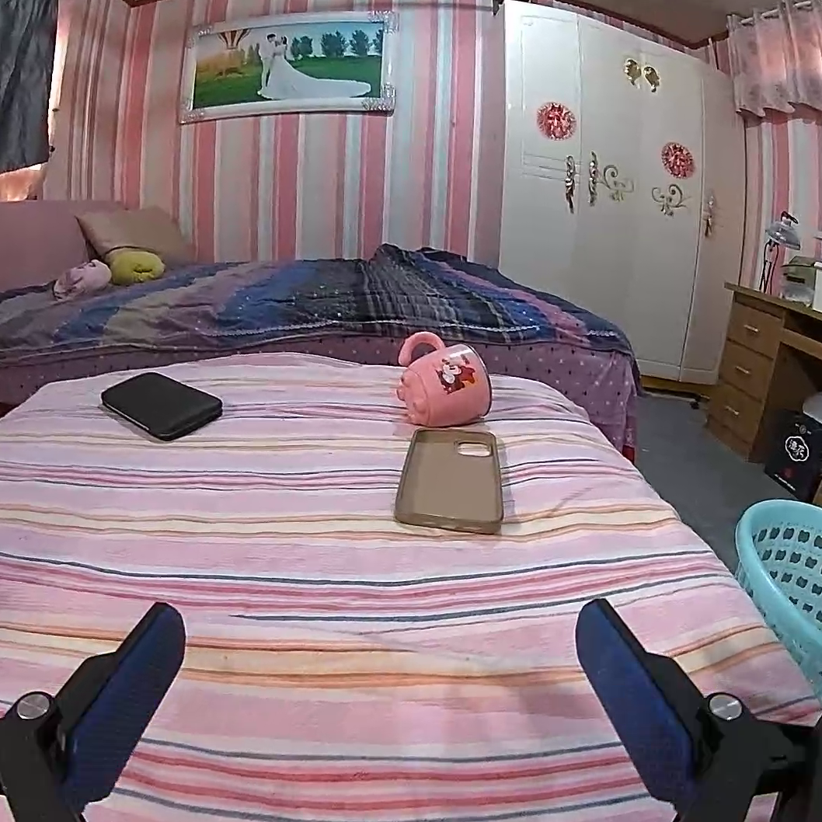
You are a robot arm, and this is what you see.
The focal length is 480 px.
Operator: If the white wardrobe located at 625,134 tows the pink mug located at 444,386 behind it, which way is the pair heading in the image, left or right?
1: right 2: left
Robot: 1: right
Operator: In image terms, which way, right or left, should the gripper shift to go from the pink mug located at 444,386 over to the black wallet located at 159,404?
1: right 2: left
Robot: 2: left
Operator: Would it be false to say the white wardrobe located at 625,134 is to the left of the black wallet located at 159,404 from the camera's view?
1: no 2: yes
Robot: 2: yes
